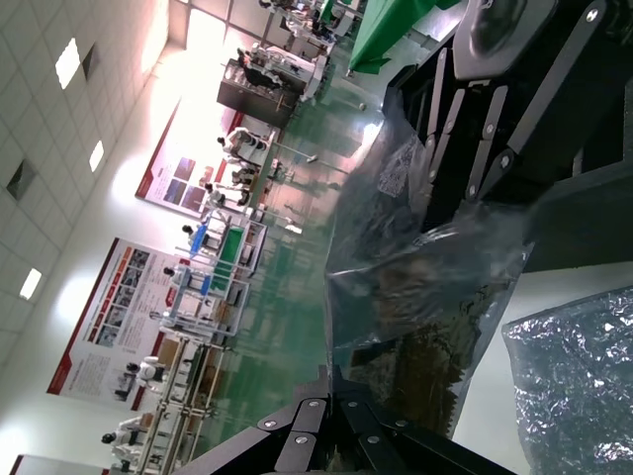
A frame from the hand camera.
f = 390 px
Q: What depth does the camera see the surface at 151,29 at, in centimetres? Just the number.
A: 671.1
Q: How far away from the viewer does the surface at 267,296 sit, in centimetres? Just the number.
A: 518.5
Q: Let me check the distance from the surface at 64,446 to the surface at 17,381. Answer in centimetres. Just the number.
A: 120.8
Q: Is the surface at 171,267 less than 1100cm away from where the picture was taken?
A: Yes.
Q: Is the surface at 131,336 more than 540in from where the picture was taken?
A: No.
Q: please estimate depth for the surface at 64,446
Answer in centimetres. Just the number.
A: 576.1
